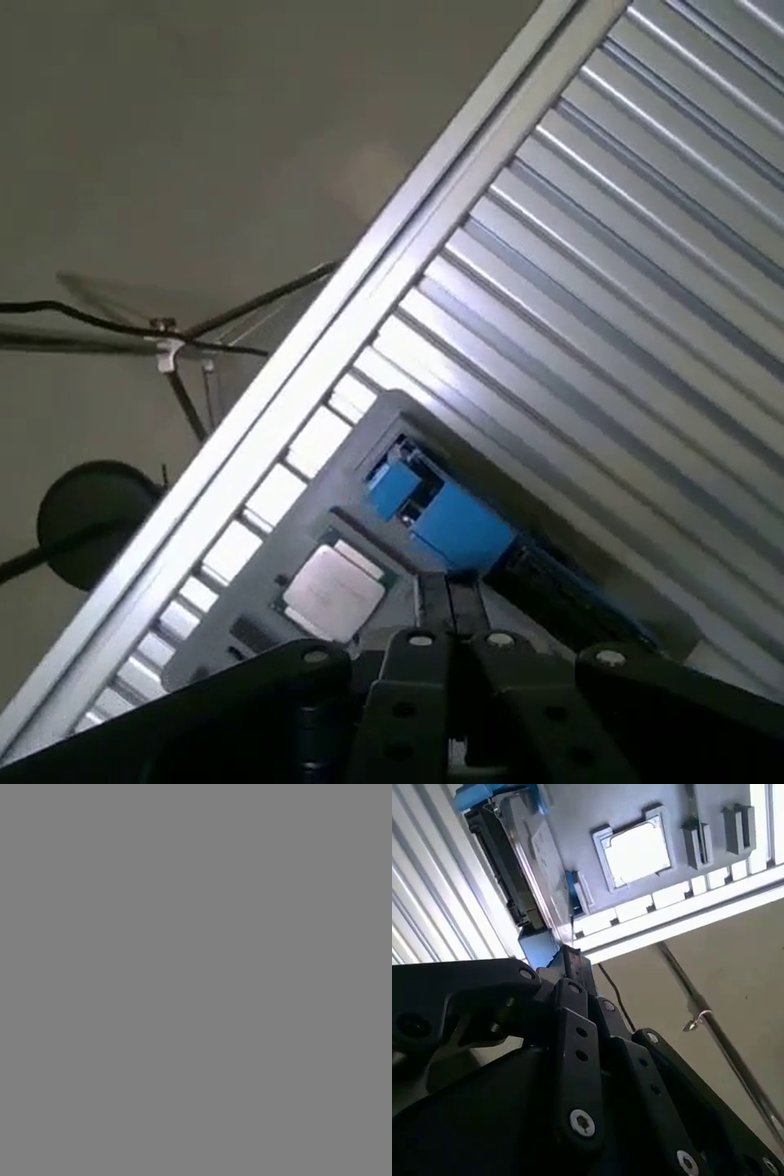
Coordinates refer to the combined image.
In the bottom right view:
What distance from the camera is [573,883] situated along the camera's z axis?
301mm

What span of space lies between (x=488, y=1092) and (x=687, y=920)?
316 mm

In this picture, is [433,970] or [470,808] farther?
[470,808]

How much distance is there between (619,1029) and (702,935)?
1.218 m

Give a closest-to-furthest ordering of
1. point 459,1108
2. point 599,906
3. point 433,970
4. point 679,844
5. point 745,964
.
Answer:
point 459,1108 < point 433,970 < point 679,844 < point 599,906 < point 745,964

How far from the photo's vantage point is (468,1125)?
0.200ft

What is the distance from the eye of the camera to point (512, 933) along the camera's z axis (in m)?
0.344

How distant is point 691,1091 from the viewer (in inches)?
3.90

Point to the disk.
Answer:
(543, 859)

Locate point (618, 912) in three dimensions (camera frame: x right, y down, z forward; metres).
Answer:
(0.031, -0.070, 0.338)

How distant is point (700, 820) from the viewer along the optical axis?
285 millimetres

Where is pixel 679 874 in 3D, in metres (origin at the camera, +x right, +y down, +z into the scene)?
(0.086, -0.100, 0.312)

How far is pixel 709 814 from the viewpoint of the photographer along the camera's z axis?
0.286 metres

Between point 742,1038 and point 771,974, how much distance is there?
334 mm

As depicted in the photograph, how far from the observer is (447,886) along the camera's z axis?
31.1cm

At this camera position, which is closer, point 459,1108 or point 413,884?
point 459,1108

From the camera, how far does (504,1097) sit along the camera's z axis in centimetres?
7.1
